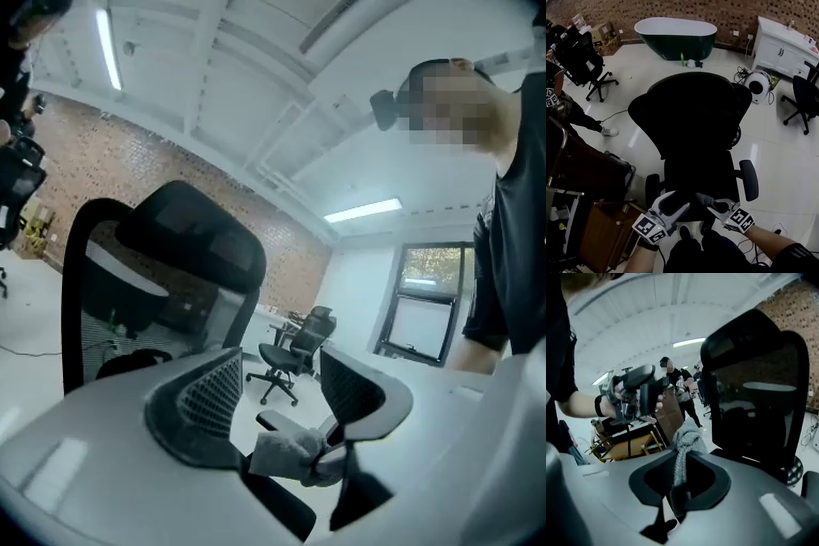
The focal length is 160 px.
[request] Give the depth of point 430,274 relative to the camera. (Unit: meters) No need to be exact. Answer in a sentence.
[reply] Point 430,274 has a depth from the camera of 1.8 m.
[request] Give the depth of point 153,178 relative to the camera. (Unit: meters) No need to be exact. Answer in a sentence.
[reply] In camera coordinates, point 153,178 has a depth of 1.8 m.
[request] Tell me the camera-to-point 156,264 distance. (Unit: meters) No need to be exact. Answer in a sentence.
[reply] Point 156,264 has a depth from the camera of 0.3 m.
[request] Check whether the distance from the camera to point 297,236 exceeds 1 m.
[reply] yep
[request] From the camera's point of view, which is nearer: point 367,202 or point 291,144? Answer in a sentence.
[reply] Between point 367,202 and point 291,144, the one that comes first in depth is point 291,144.
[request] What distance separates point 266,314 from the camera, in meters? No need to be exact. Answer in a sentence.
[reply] Point 266,314 lies at roughly 2.3 m from the camera.
